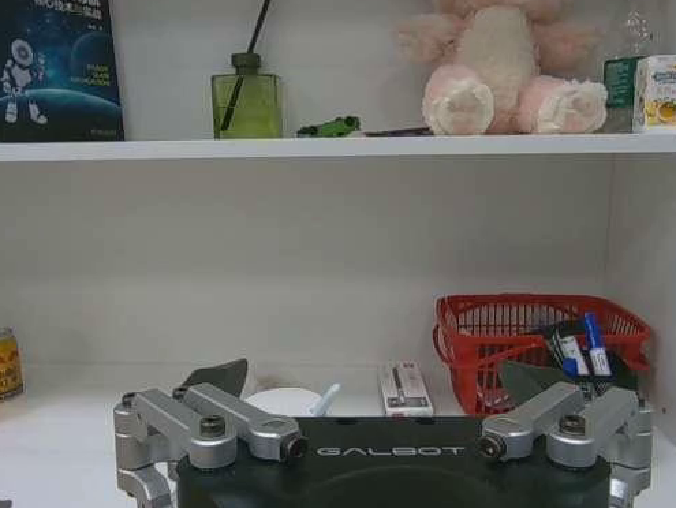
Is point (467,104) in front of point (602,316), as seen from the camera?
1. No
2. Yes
2. Yes
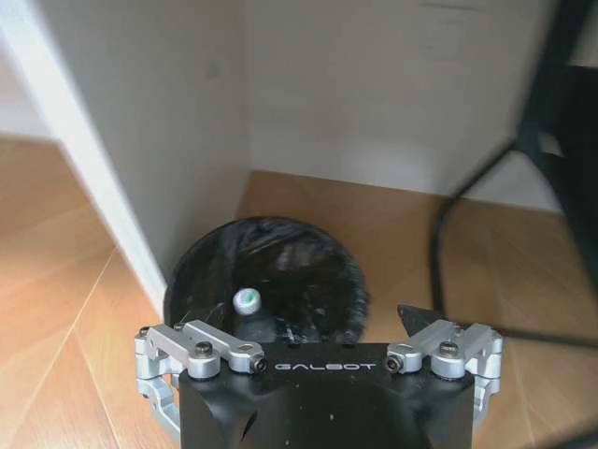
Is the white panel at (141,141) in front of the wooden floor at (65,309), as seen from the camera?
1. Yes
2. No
1. Yes
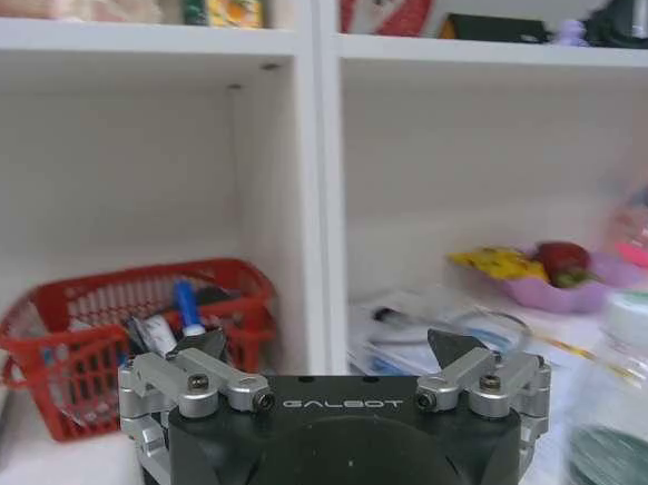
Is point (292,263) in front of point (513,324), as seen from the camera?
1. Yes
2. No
1. Yes
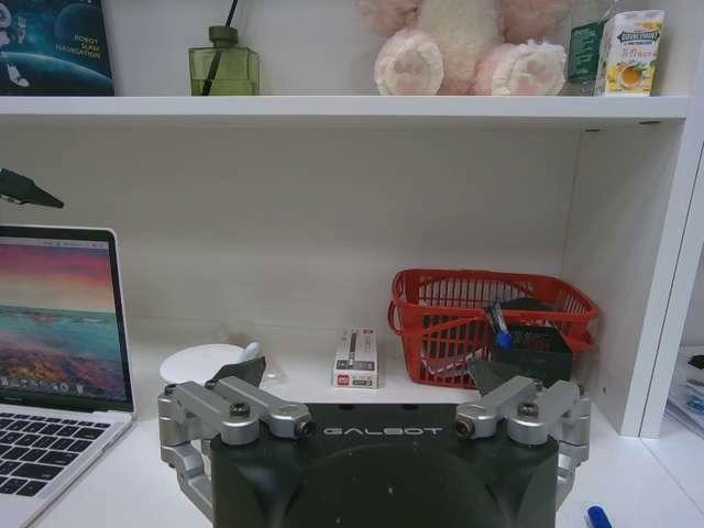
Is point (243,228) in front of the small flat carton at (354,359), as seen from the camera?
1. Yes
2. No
2. No
